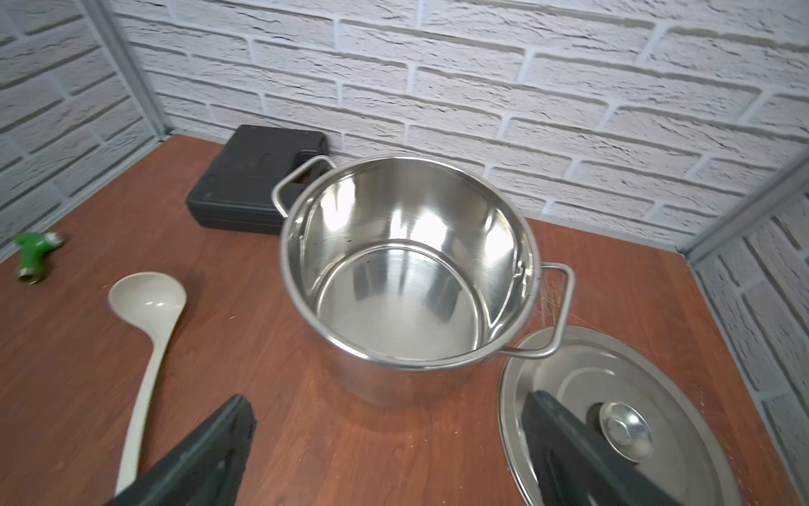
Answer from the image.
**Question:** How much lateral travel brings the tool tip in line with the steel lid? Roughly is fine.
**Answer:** 274 mm to the right

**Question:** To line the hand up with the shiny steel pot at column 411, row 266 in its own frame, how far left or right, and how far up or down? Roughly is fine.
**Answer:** 23 mm to the right, then 135 mm down

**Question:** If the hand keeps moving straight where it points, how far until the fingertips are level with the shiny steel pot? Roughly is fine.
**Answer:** approximately 333 mm

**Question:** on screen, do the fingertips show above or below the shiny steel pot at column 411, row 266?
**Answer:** below

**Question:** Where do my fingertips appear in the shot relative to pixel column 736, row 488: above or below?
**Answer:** above

